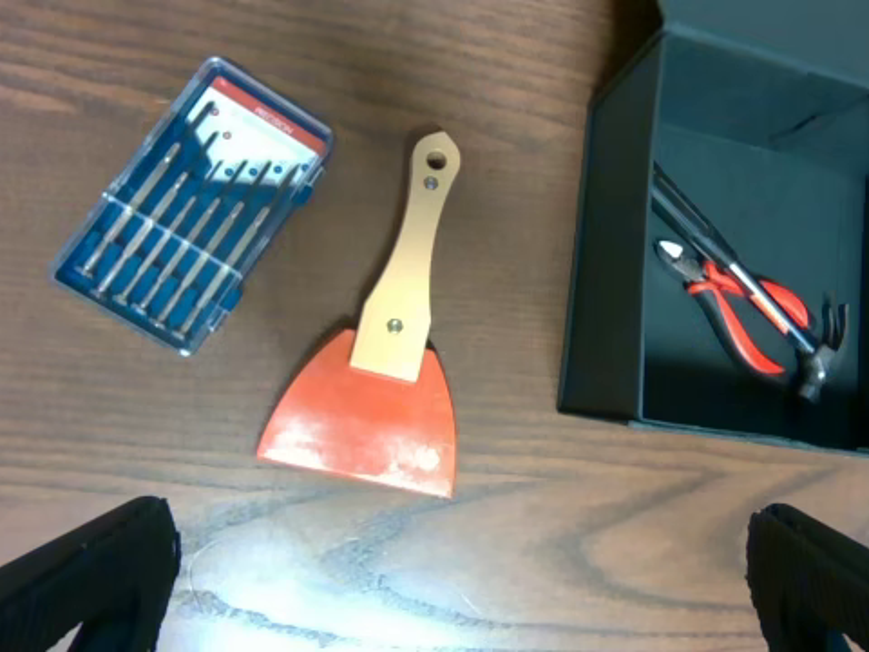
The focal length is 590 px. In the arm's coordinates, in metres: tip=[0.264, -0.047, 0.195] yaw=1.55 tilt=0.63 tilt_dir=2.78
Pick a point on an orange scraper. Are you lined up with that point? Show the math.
Orange scraper: pixel (361, 424)
Going straight down, the gripper lands at: (362, 448)
Error right in the picture ≈ -0.001 m
Error up in the picture ≈ 0.012 m
Picture right, in the arm's axes = (cos(yaw), sin(yaw)) = (cos(1.55), sin(1.55)) = (0.021, 1.000)
Picture up, in the arm's axes = (-sin(yaw), cos(yaw)) = (-1.000, 0.021)
Move = error right · picture right + error up · picture up = -0.001 · (0.021, 1.000) + 0.012 · (-1.000, 0.021) = (-0.012, -0.001) m
New position = tip + move = (0.264, -0.047) + (-0.012, -0.001) = (0.252, -0.048) m
Distance to move = √((-0.012)² + (-0.001)²) = 0.012 m
Lined up (within 0.02 m)? 0.012 < 0.02, so yes
